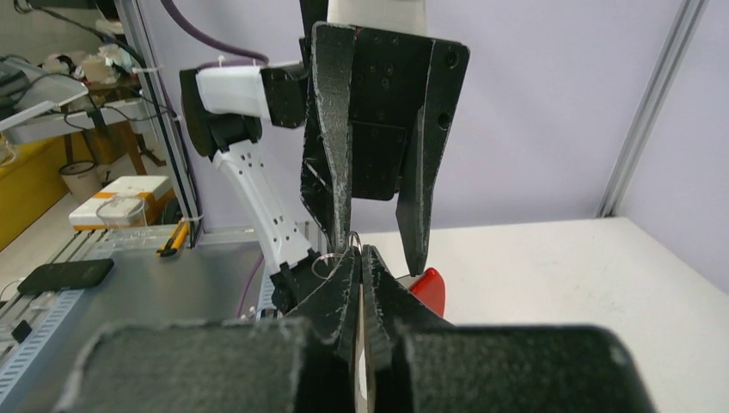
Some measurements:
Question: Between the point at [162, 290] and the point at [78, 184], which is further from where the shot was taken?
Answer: the point at [78, 184]

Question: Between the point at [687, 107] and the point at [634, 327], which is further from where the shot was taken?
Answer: the point at [687, 107]

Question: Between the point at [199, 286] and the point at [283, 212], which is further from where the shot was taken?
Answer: the point at [199, 286]

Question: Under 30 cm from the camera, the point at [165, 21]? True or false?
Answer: false

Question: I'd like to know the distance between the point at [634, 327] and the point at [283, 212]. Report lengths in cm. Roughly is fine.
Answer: 61 cm

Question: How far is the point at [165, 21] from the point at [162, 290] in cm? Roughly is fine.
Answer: 48 cm

